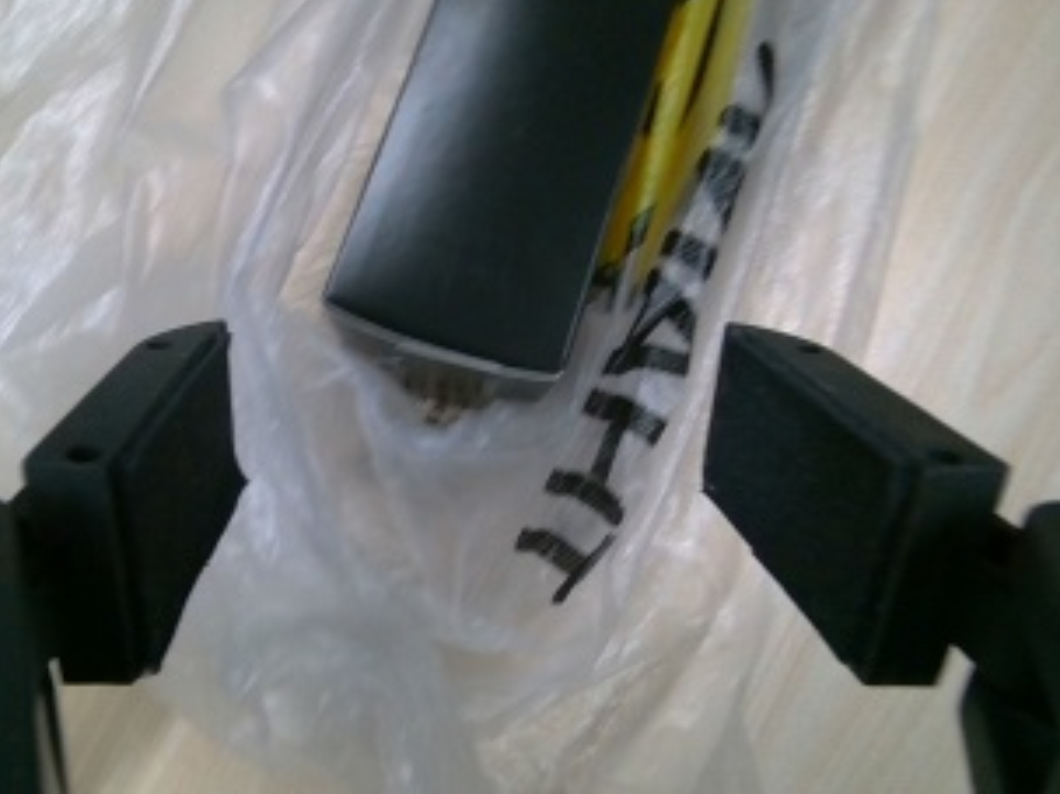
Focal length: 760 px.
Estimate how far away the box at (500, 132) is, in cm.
15.6
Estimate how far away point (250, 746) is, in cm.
18.4
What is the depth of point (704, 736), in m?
0.179
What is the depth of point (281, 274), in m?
0.203
